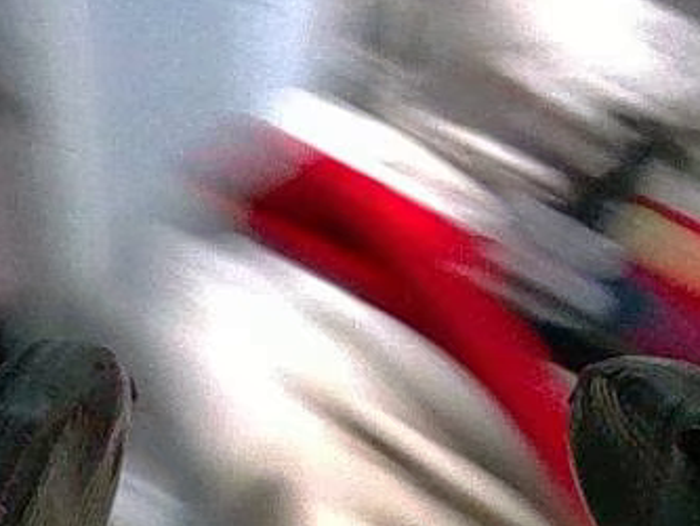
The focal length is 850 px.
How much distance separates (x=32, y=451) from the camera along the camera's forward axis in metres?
0.070

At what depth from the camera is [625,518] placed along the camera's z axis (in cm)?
9.2

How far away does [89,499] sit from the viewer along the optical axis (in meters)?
0.083

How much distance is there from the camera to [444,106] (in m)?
0.340

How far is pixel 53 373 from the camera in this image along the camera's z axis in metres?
0.084

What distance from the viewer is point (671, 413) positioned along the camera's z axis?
84mm
